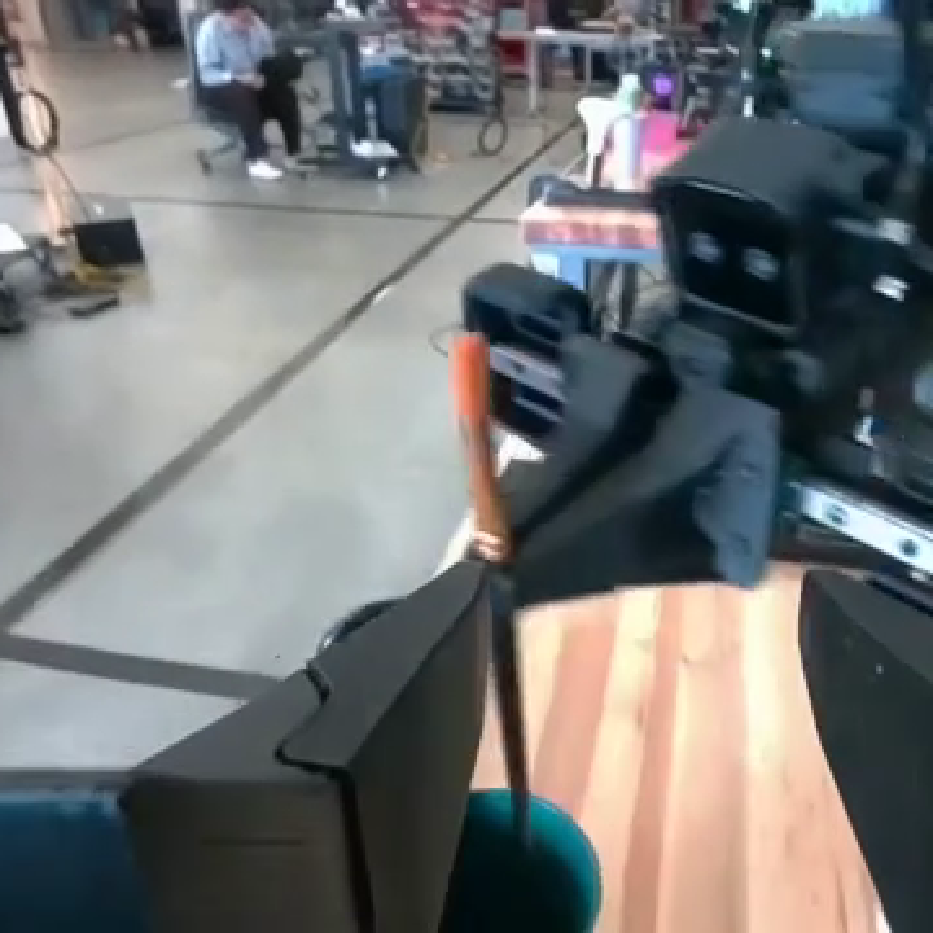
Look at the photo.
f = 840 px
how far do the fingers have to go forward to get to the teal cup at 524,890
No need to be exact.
16 centimetres
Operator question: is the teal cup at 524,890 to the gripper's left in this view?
yes
